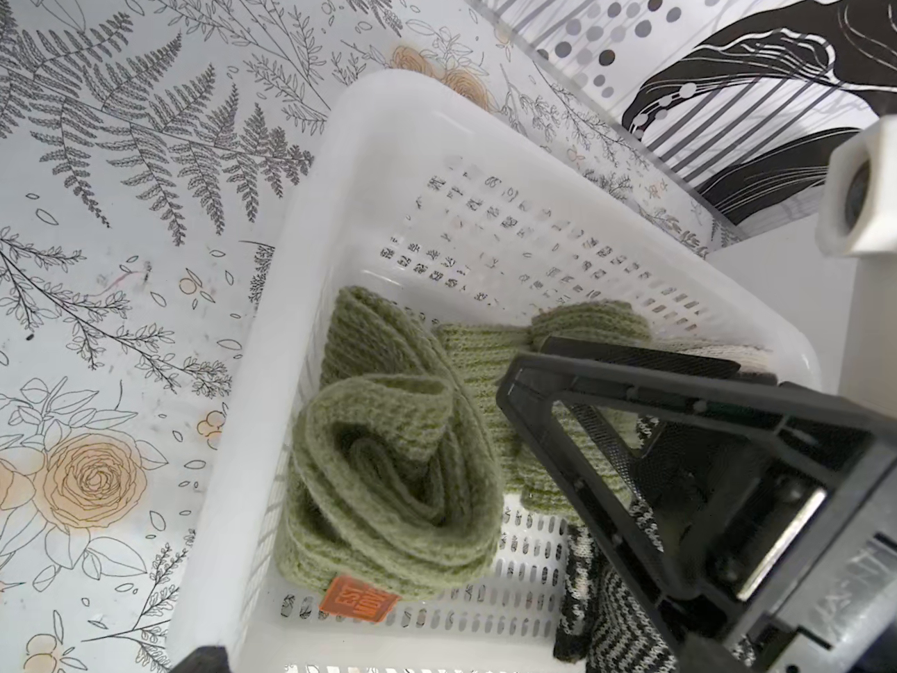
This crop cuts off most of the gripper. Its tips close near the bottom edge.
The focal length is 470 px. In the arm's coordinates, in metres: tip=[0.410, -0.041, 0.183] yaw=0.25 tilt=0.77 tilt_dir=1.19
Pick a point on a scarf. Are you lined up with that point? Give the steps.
Scarf: at (388, 482)
Where the gripper would land, going straight down: (320, 567)
Gap right in the image ≈ 0.021 m
Gap up in the image ≈ 0.030 m
Image right, in the arm's axes = (cos(yaw), sin(yaw)) = (cos(0.25), sin(0.25)) = (0.969, 0.247)
Image up, in the arm's axes = (-sin(yaw), cos(yaw)) = (-0.247, 0.969)
Move = gap right × image right + gap up × image up = 0.021 × (0.969, 0.247) + 0.030 × (-0.247, 0.969) = (0.013, 0.034) m
Goal = tip + move = (0.410, -0.041) + (0.013, 0.034) = (0.423, -0.007) m
Length of the move = √(0.013² + 0.034²) = 0.036 m
Lined up (within 0.02 m)? 0.036 ≥ 0.02, so no
